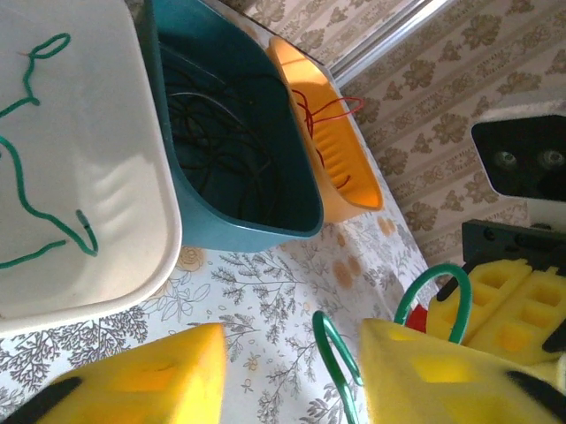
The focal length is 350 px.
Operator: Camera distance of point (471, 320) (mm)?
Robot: 131
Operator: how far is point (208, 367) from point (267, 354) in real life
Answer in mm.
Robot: 218
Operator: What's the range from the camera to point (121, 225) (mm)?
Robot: 211
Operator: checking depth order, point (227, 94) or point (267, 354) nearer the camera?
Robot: point (267, 354)
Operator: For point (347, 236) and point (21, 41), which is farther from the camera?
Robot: point (347, 236)
